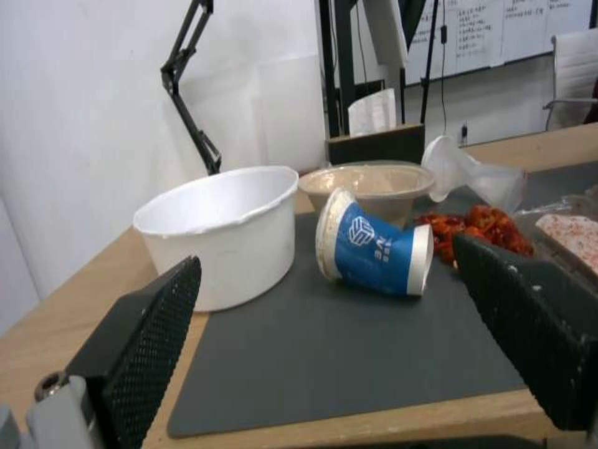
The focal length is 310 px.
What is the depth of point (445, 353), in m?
0.26
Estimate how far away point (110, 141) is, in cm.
84.1
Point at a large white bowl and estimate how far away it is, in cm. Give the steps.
Location: (252, 226)
Edges: (154, 263), (293, 217)
Apparent span = √((293 − 154)² + (263 − 217)²) = 146 px
True span ≈ 17.9 cm
Distance from the camera = focal length × true span / apparent span = 310 × 17.9 / 146 = 38.0 cm
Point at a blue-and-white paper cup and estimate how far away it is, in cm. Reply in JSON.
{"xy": [364, 251], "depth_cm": 32.4}
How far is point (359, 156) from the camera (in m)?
0.72
